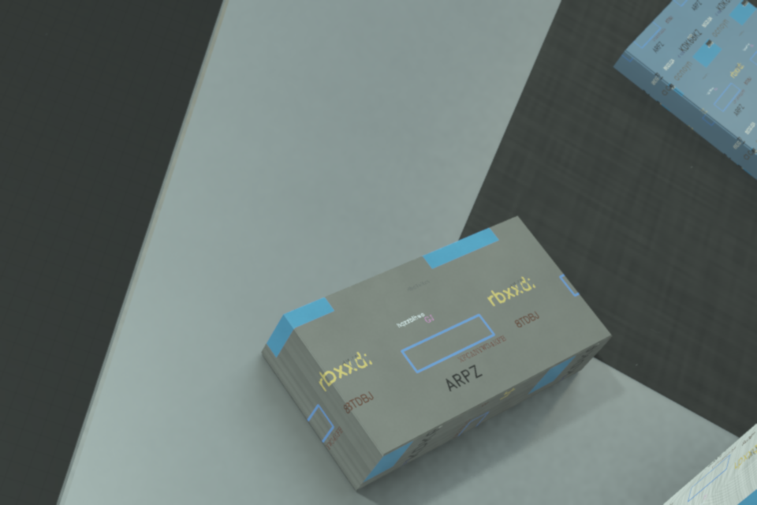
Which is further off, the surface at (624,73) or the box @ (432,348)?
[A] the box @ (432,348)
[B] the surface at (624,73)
[B]
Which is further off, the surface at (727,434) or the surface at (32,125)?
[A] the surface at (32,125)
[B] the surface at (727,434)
[A]
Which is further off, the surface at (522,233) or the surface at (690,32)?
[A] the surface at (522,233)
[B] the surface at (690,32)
[B]
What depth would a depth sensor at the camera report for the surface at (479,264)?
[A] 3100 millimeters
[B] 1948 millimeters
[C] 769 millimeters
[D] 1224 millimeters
[C]
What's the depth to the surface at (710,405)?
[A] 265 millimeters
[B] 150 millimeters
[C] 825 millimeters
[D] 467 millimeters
[C]
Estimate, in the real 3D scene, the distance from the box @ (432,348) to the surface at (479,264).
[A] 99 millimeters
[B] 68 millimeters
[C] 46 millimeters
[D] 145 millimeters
[B]
